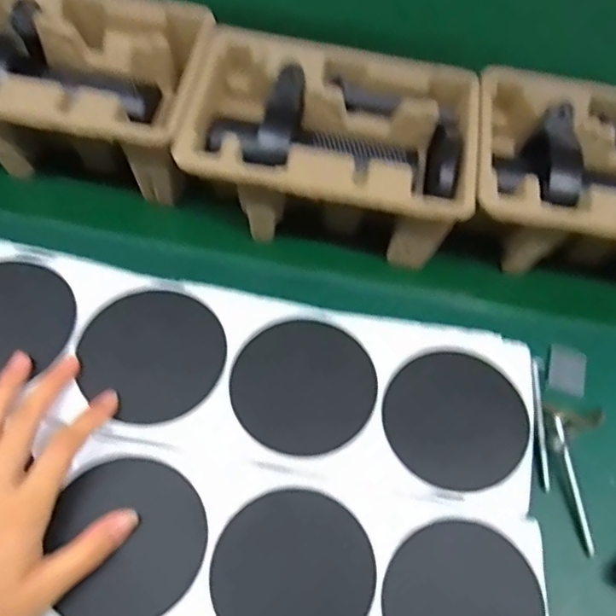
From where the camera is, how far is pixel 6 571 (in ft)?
0.962

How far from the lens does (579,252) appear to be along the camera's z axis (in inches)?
20.52

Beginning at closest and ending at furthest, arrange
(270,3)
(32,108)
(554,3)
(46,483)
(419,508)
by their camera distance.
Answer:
(46,483)
(419,508)
(32,108)
(270,3)
(554,3)

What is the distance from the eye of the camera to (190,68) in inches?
17.77

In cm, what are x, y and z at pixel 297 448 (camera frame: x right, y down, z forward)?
(-0.7, 8.7, 35.6)

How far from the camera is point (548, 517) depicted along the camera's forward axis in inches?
16.96

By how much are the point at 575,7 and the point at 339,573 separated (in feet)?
3.342

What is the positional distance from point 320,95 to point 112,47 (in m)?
0.192

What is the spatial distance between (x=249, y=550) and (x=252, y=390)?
0.312ft

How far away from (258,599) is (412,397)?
0.153 m

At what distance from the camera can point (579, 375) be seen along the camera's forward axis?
1.548ft

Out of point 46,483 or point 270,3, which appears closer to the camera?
point 46,483

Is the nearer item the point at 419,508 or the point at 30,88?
the point at 419,508

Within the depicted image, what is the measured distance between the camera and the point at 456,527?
348mm

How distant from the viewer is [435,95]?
0.480 m

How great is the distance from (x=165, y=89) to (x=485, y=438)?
389 millimetres

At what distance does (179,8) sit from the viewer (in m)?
0.482

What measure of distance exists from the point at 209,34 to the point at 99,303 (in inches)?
9.87

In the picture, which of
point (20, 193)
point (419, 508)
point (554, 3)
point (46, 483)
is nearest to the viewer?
point (46, 483)

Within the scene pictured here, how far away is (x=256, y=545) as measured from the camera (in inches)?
13.40

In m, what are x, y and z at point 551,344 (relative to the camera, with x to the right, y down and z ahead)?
(0.207, 0.031, 0.487)

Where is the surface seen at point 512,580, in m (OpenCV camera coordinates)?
(0.121, 0.161, 0.339)

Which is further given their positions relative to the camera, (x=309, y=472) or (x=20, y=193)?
(x=20, y=193)
